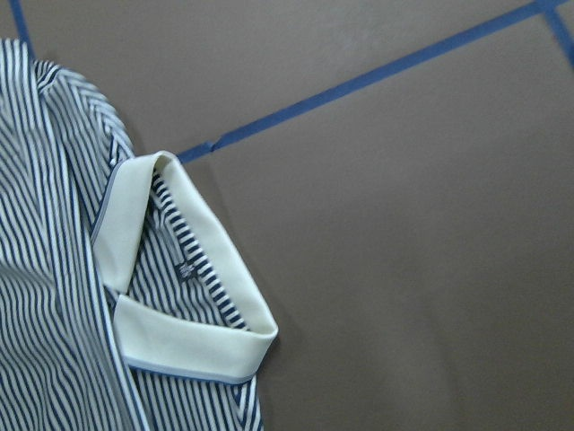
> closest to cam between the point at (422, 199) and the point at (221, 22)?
the point at (422, 199)
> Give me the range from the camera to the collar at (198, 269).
30.6 cm
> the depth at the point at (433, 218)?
28.9 cm
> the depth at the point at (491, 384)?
27.0 cm
